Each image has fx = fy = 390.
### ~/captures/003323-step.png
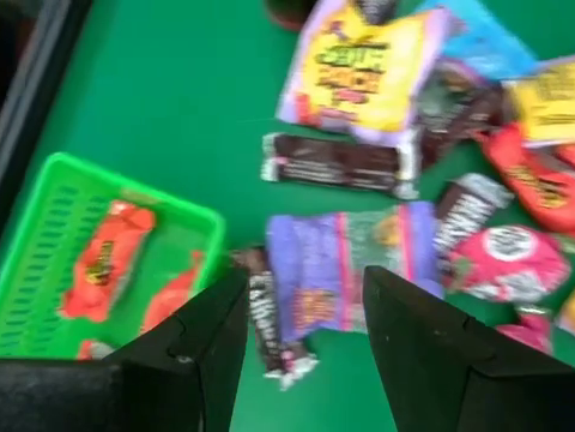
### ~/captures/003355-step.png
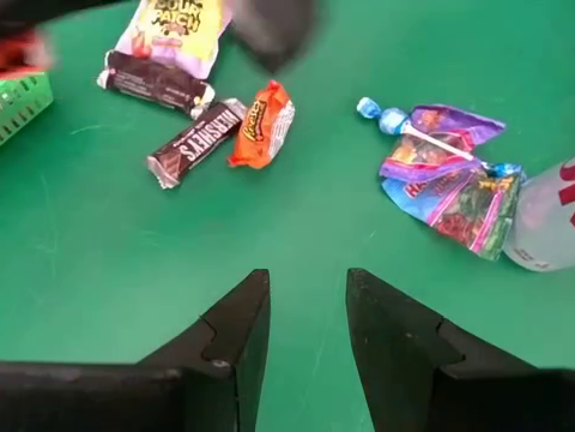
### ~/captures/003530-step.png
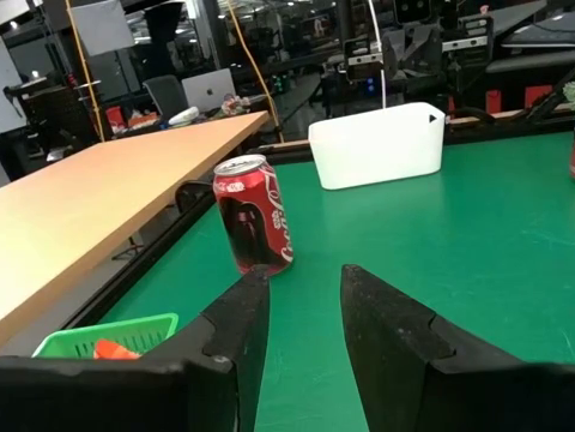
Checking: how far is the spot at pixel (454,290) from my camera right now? 34.8 cm
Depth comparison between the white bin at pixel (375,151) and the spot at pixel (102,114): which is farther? the spot at pixel (102,114)
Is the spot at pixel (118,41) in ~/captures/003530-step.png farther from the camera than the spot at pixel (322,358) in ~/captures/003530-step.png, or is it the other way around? the spot at pixel (118,41) in ~/captures/003530-step.png
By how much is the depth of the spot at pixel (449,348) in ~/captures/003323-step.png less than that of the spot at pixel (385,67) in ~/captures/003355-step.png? 27.8 cm
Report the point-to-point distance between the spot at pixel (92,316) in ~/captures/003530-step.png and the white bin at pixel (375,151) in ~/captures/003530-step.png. 43.1 cm
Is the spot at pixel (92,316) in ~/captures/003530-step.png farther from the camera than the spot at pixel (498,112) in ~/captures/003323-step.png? yes
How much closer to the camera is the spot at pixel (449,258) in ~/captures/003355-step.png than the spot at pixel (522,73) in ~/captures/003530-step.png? 64.1 cm
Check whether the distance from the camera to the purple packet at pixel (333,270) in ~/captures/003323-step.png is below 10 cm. no
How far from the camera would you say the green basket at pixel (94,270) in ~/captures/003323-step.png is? 22.7 cm
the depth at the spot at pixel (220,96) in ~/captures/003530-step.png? 255.4 cm
